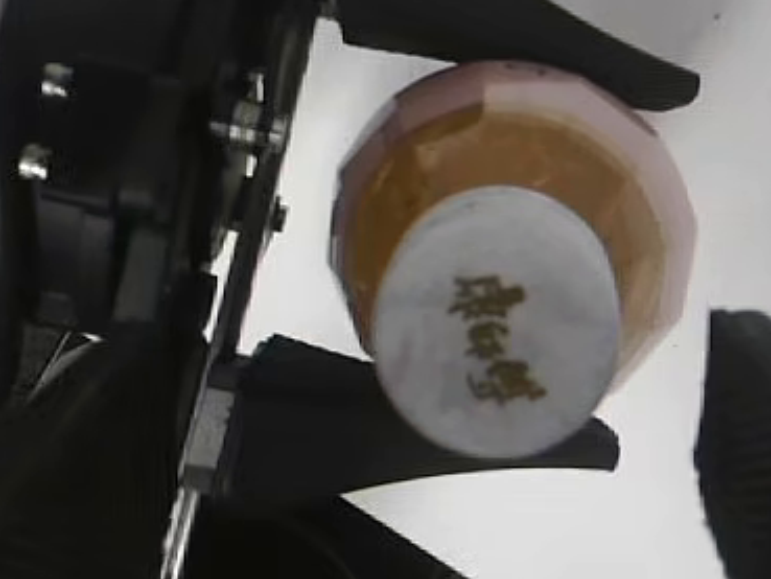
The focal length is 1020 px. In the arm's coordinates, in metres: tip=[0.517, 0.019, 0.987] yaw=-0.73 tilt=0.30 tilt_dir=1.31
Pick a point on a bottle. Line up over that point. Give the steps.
Bottle: pixel (512, 243)
Where the gripper would land: (440, 394)
Error right in the image ≈ 0.009 m
Error up in the image ≈ 0.019 m
Image right, in the arm's axes = (cos(yaw), sin(yaw)) = (cos(-0.73), sin(-0.73)) = (0.745, -0.667)
Image up, in the arm's axes = (-sin(yaw), cos(yaw)) = (0.667, 0.745)
Move = error right · image right + error up · image up = 0.009 · (0.745, -0.667) + 0.019 · (0.667, 0.745) = (0.019, 0.008) m
Target = tip + move = (0.517, 0.019) + (0.019, 0.008) = (0.536, 0.027) m
Distance to move = √(0.019² + 0.008²) = 0.021 m
Lined up to begin with (within 0.02 m)? 0.021 ≥ 0.02, so no
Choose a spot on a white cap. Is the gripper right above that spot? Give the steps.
White cap: pixel (498, 310)
Where the gripper would land: (440, 394)
Error right in the image ≈ 0.006 m
Error up in the image ≈ 0.011 m
Image right, in the arm's axes = (cos(yaw), sin(yaw)) = (cos(-0.73), sin(-0.73)) = (0.745, -0.667)
Image up, in the arm's axes = (-sin(yaw), cos(yaw)) = (0.667, 0.745)
Move = error right · image right + error up · image up = 0.006 · (0.745, -0.667) + 0.011 · (0.667, 0.745) = (0.012, 0.004) m
Target = tip + move = (0.517, 0.019) + (0.012, 0.004) = (0.529, 0.023) m
Distance to move = √(0.012² + 0.004²) = 0.013 m
Lined up (within 0.02 m)? 0.013 < 0.02, so yes
